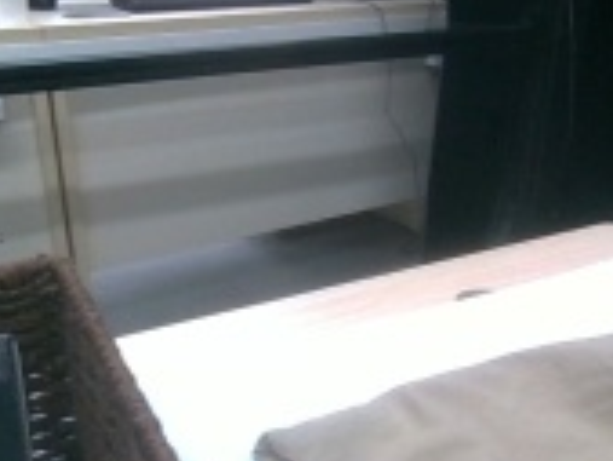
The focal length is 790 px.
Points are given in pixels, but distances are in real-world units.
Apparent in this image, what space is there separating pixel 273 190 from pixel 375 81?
0.348 m

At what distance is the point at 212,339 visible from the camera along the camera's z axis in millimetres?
580

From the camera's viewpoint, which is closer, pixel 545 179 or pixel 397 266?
pixel 545 179

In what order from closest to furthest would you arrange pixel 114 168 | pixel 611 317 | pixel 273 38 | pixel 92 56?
1. pixel 611 317
2. pixel 92 56
3. pixel 273 38
4. pixel 114 168

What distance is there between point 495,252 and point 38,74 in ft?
2.377

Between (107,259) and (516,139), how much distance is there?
91.4 centimetres

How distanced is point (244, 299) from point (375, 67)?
61.2 cm

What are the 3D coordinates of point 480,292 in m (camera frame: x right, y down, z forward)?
(0.146, 0.052, 0.653)

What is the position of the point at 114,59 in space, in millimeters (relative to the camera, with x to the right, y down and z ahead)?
(-281, -247, 1193)

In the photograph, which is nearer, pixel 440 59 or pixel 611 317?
pixel 611 317

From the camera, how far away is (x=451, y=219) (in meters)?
1.797

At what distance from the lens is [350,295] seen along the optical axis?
2.140 feet

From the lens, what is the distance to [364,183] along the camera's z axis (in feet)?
6.427

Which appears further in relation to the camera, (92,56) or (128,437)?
(92,56)

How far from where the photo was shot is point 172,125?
165.2cm

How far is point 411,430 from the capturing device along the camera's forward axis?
0.437 m

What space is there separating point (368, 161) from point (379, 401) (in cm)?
150.8

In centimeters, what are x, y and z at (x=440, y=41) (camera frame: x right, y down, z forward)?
(26.4, -36.6, 158.4)

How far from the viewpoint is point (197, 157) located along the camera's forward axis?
67.18 inches

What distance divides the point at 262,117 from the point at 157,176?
0.267 m

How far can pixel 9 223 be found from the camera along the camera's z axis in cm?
149.9

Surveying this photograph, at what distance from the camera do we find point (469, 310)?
58.3 cm

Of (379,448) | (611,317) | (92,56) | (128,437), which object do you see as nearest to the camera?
(128,437)
